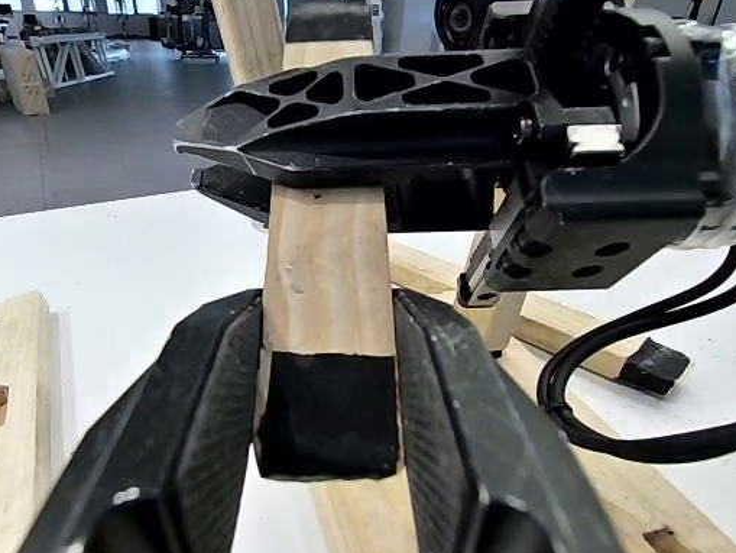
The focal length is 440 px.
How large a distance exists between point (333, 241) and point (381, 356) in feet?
0.093

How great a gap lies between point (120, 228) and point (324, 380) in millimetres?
415

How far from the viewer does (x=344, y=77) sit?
0.105 metres

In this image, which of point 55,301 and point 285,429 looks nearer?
point 285,429

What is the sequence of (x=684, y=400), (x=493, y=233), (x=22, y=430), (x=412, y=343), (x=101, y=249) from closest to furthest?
(x=412, y=343) → (x=493, y=233) → (x=22, y=430) → (x=684, y=400) → (x=101, y=249)

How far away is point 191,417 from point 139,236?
407 millimetres

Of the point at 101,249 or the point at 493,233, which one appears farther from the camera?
the point at 101,249

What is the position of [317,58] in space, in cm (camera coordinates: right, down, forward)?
(-1.6, -6.9, 13.8)

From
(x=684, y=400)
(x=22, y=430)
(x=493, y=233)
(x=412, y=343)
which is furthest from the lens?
(x=684, y=400)

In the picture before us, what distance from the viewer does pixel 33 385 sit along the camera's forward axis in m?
0.215

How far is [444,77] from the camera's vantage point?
10.7cm

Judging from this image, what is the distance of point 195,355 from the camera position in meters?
0.070

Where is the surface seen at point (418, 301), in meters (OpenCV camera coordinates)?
(0.010, 0.005, 0.090)

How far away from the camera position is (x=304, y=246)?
9.9cm

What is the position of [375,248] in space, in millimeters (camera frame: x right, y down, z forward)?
(2, -6, 99)

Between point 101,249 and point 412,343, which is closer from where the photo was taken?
point 412,343

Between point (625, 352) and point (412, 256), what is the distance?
0.163 metres

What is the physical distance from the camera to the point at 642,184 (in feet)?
0.288

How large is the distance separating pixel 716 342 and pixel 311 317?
35.5 cm

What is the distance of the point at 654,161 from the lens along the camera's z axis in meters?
0.089

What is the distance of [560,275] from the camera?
0.354ft

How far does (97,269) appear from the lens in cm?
35.6
